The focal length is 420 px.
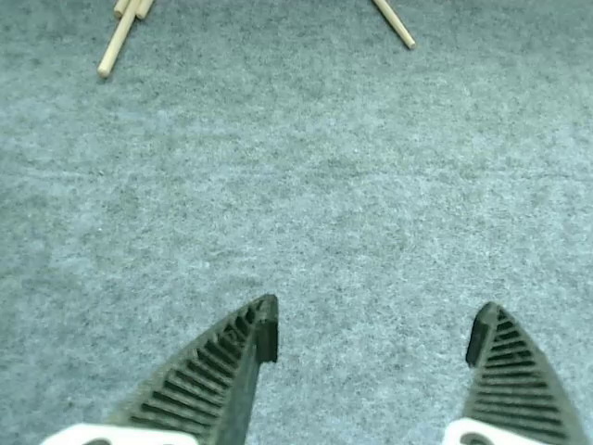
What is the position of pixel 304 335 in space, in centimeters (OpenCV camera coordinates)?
(0.5, 4.9, 17.7)

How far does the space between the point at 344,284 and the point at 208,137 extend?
0.335 feet

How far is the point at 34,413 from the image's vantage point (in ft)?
0.52

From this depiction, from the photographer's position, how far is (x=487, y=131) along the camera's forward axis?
234 mm

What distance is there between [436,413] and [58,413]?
0.15 metres

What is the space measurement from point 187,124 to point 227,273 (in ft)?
0.28

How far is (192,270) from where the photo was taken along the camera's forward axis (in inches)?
7.33

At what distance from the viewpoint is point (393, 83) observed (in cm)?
24.5

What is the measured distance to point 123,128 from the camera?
0.21 meters

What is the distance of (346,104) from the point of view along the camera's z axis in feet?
0.78

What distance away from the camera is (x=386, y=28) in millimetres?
266

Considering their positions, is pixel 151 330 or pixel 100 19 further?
pixel 100 19

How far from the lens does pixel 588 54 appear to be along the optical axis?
0.892ft

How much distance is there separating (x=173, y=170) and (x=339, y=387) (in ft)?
0.41

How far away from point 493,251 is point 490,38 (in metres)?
0.15

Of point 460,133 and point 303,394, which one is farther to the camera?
point 460,133

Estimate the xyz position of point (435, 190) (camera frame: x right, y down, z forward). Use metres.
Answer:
(0.072, -0.015, 0.215)

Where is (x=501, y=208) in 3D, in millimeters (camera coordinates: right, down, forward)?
(106, -6, 214)

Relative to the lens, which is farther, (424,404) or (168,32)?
(168,32)

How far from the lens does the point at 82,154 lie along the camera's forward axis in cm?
20.7

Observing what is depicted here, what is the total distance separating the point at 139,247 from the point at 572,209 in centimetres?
21.6
